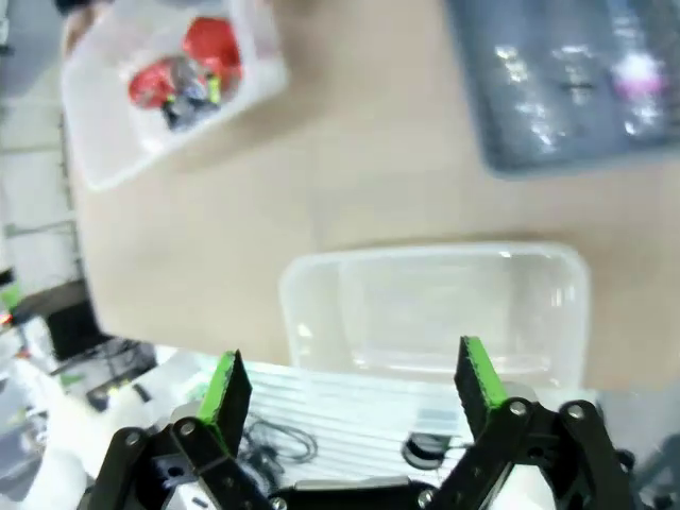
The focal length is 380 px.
the point at <604, 140> distance to camera - 33.1 cm
the point at <605, 78> distance from lens - 31.0 cm
empty tub (x, y) - <437, 308>
